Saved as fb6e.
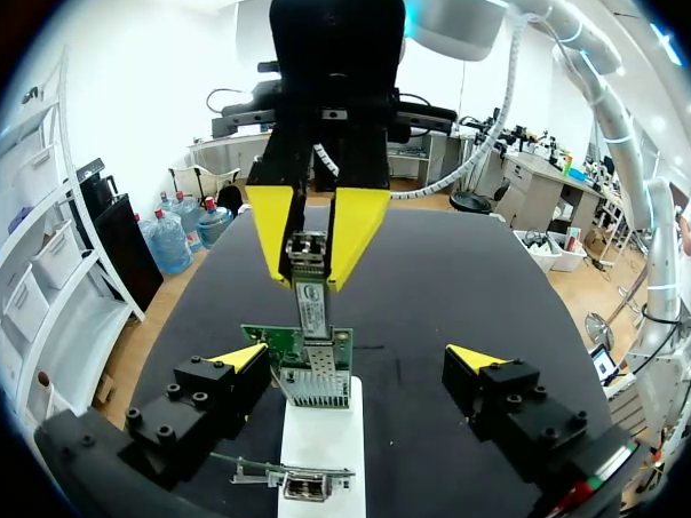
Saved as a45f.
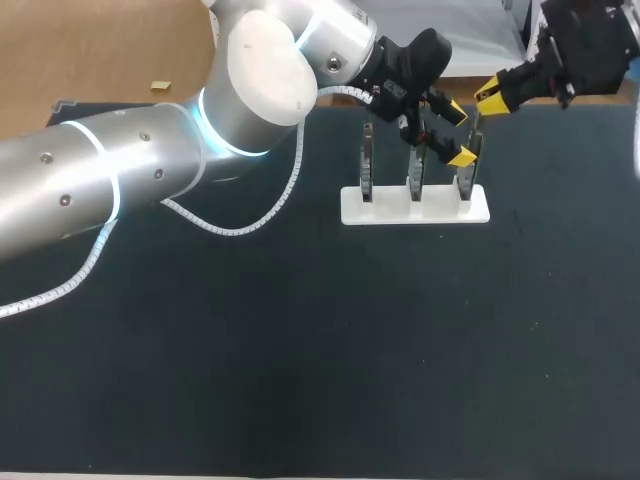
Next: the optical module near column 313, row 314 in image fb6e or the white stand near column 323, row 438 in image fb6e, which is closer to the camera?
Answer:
optical module
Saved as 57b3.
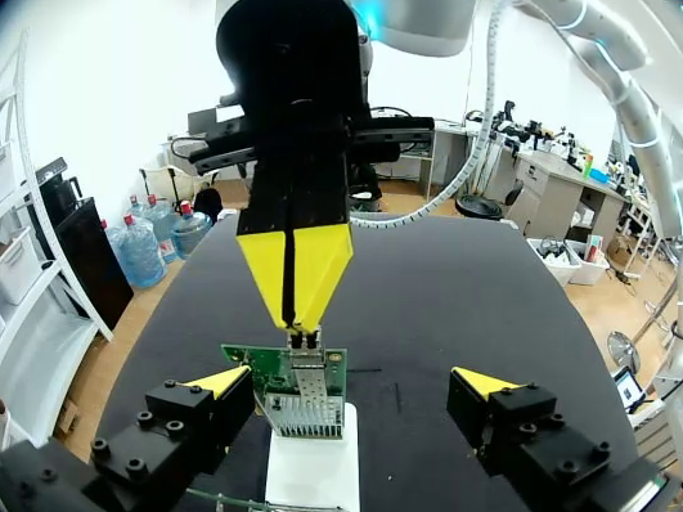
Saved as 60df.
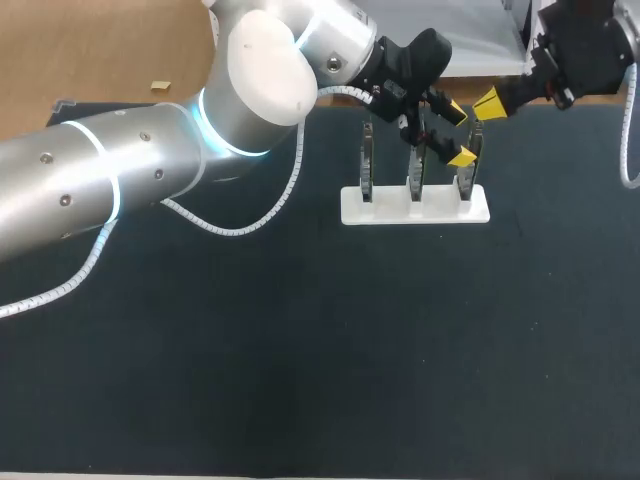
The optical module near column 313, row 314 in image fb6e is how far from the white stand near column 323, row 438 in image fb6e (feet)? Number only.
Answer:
0.5
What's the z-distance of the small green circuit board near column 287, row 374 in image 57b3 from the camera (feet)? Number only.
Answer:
0.4
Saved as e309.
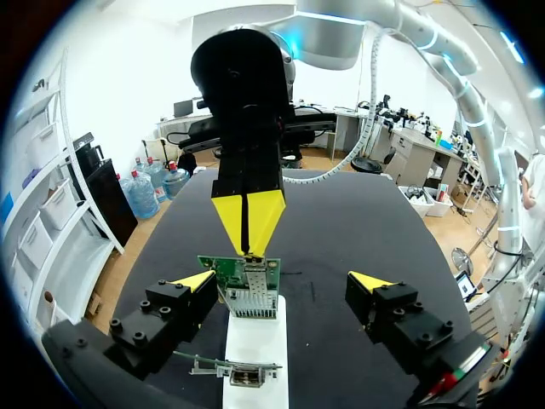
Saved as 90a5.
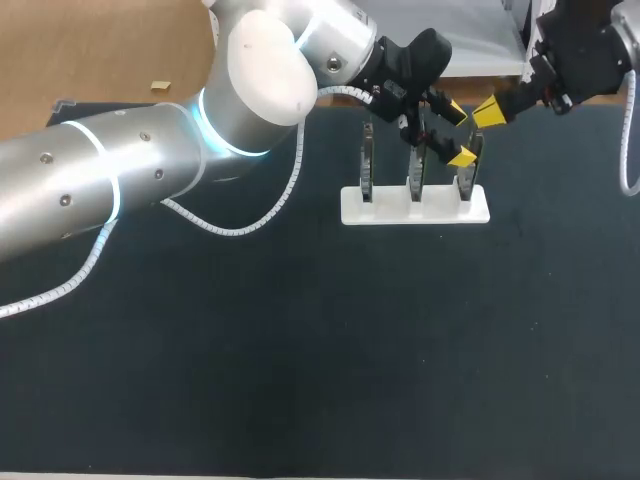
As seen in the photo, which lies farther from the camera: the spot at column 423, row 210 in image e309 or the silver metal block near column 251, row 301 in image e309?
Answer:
spot at column 423, row 210 in image e309
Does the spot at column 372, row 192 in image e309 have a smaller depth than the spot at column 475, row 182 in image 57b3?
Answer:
yes
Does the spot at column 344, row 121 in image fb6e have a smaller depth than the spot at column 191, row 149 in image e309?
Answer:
yes
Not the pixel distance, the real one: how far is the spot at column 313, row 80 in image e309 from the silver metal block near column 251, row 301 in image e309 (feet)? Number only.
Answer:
9.3
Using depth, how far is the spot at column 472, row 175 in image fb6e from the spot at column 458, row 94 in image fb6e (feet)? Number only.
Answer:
3.4
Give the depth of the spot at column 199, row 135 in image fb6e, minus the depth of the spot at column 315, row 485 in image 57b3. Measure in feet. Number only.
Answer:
6.5
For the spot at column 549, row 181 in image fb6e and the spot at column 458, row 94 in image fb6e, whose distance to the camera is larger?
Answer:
spot at column 458, row 94 in image fb6e
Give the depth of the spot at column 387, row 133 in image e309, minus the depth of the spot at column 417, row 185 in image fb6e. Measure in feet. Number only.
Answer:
-3.1
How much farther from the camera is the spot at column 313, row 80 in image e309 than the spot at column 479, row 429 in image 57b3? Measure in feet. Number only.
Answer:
6.8
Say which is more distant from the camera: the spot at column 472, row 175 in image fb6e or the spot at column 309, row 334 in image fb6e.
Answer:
spot at column 472, row 175 in image fb6e
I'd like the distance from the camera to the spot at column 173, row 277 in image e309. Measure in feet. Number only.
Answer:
0.8
